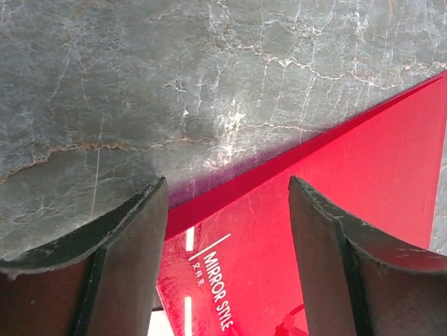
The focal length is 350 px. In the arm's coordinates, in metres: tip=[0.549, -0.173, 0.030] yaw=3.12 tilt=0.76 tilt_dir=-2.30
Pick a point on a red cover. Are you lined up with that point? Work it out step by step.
Red cover: pixel (368, 180)
Spot straight below the gripper: (208, 172)
Offset right in the picture ~ 0.119 m
Offset up in the picture ~ -0.033 m
Picture right, in the arm's axes = (cos(yaw), sin(yaw)) = (cos(3.12), sin(3.12)) = (-1.000, 0.022)
Picture up, in the arm's axes = (-sin(yaw), cos(yaw)) = (-0.022, -1.000)
Move = offset right * picture right + offset up * picture up = 0.119 * (-1.000, 0.022) + (-0.033) * (-0.022, -1.000) = (-0.118, 0.036) m
Target = tip + move = (0.549, -0.173) + (-0.118, 0.036) = (0.431, -0.137) m
Distance to move = sqrt((-0.118)**2 + 0.036**2) = 0.123 m
Lined up (within 0.02 m)? 0.123 >= 0.02, so no
